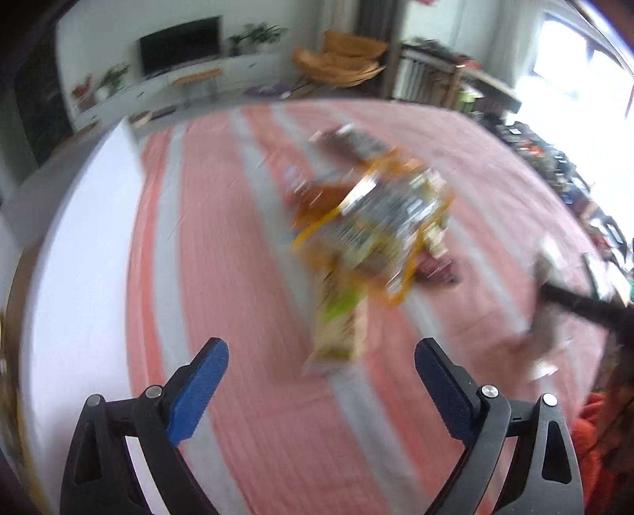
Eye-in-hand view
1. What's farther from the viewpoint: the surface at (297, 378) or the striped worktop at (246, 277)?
The more distant is the striped worktop at (246, 277).
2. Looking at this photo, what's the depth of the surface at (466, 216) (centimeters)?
I'd say 26.9 centimeters.
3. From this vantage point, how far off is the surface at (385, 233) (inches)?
That's 7.2 inches.
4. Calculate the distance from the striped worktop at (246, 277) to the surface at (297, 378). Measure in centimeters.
Estimated: 9.1 centimeters.
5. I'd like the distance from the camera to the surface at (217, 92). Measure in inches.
Around 72.4 inches.
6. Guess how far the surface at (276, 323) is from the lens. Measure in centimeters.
It's roughly 17.7 centimeters from the lens.
